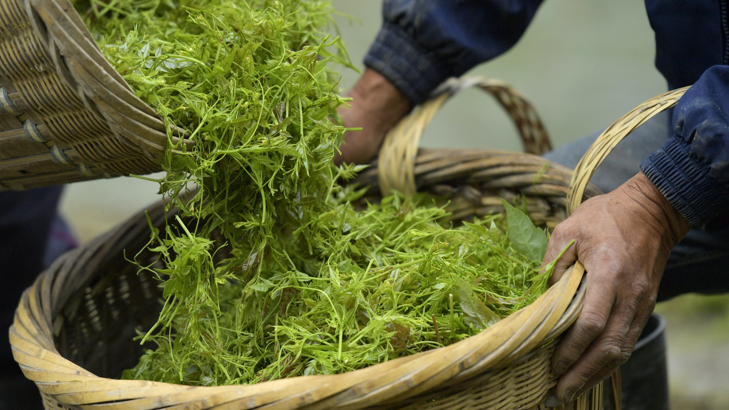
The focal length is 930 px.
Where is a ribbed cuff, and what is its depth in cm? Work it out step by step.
Position in the image: (412, 63)
Edges: (369, 49), (459, 74)
Span in pixels = √((459 - 369)² + (74 - 49)²) = 93 px
Physical span ≈ 9.2 cm
Depth = focal length · physical span / span in pixels = 930 · 9.2 / 93 = 92.0 cm
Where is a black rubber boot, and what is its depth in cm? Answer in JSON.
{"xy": [645, 383], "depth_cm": 82.1}
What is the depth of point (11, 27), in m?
0.595
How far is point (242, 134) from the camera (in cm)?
65.2
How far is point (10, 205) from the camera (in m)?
1.019
